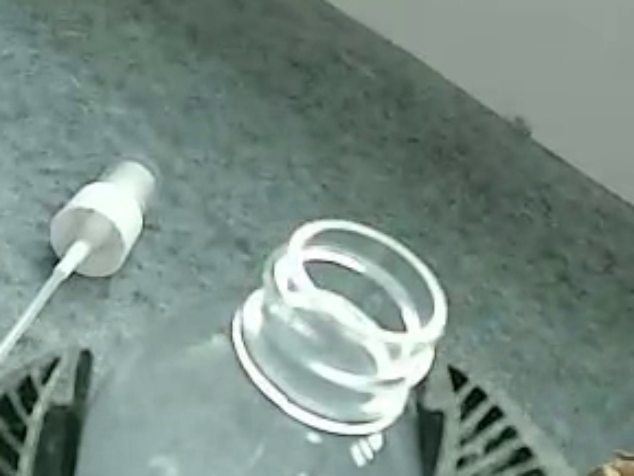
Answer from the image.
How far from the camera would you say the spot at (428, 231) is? 37.9 centimeters
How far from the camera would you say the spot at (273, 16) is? 44.1 centimeters
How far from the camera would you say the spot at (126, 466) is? 11.7 centimeters
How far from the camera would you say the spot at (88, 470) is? 12.0 centimeters
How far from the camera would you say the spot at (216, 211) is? 32.8 centimeters
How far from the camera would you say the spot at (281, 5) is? 45.2 centimeters
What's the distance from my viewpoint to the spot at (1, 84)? 32.0 centimeters
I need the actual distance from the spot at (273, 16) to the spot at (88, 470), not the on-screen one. 34.6 centimeters
